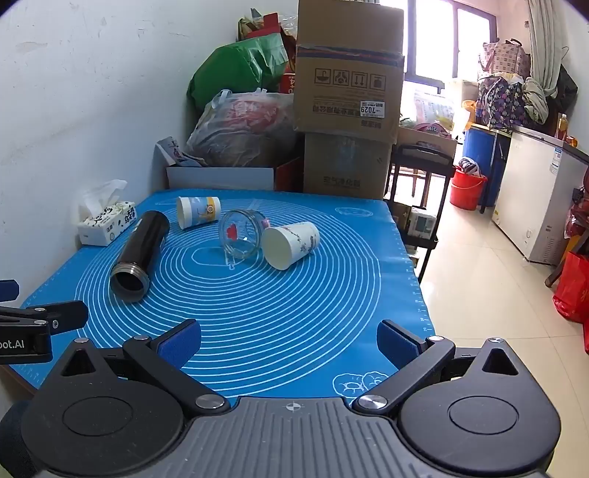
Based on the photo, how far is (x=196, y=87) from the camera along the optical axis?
84.8cm

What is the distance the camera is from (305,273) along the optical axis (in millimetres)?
437

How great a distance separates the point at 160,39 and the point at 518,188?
225.4 cm

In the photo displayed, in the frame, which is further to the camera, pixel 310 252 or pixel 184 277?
pixel 310 252

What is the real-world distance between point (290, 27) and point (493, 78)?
1.71m

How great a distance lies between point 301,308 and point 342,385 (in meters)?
0.13

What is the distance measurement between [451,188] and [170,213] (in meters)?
2.20

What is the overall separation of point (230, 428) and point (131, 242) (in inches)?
16.75

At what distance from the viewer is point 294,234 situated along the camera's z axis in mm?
424

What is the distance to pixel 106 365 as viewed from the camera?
2.41 inches

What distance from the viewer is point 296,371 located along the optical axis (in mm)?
274

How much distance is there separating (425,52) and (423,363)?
11.324ft

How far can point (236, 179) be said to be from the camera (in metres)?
0.77

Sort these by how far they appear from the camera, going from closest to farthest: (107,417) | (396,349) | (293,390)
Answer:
1. (107,417)
2. (396,349)
3. (293,390)

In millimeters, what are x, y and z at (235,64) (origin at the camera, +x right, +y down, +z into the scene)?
(-191, -576, 761)

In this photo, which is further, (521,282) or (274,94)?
(521,282)

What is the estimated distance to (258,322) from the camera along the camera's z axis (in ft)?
1.12

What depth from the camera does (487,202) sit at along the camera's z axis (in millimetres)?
2037

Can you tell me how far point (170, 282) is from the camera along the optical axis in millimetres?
404

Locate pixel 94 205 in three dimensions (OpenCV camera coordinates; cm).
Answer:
(-44.3, -8.4, 49.4)

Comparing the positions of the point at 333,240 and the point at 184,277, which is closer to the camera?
the point at 184,277

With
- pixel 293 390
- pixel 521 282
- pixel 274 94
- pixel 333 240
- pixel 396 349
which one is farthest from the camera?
pixel 521 282

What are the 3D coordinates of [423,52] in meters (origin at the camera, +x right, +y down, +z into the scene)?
(1.439, -2.140, 2.341)
